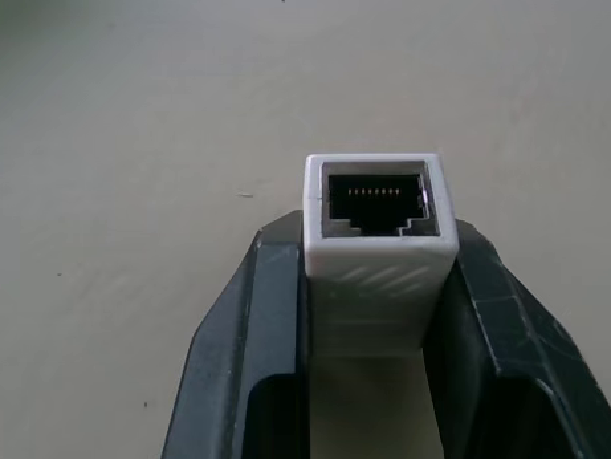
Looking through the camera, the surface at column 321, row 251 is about 6.9 cm away.
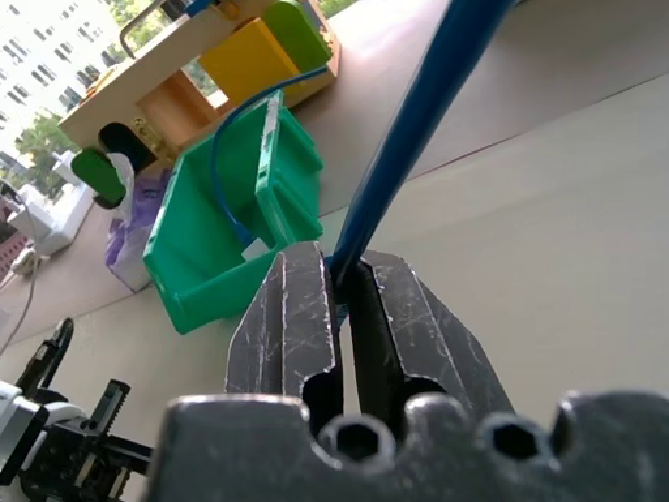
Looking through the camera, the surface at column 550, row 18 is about 40.1 cm away.
